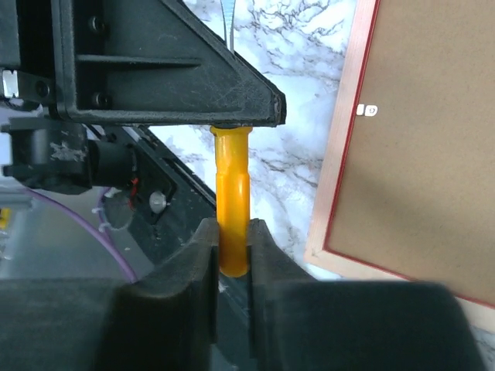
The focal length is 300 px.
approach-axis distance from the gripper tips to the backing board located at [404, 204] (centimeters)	6
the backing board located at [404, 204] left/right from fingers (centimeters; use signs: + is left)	-13
